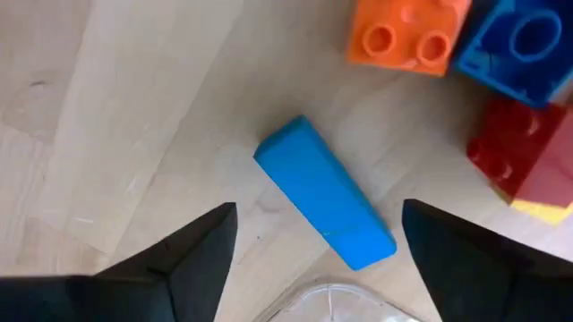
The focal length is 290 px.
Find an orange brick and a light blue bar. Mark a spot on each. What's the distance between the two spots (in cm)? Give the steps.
Orange brick: at (407, 36), depth: about 8.6 cm
Light blue bar: at (325, 192), depth: about 11.8 cm
Gap across the image: about 5.4 cm
Depth gap = 11.8 - 8.6 = 3.2 cm
Distance = sqrt(gap across the image^2 + depth gap^2) = sqrt(5.4^2 + 3.2^2) = 6.3 cm
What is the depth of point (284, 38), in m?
0.106
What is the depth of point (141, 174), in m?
0.139
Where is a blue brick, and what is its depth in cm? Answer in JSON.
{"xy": [519, 40], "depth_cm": 8.7}
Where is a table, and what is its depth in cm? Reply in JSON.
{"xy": [134, 107], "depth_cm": 12.3}
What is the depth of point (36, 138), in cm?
13.4
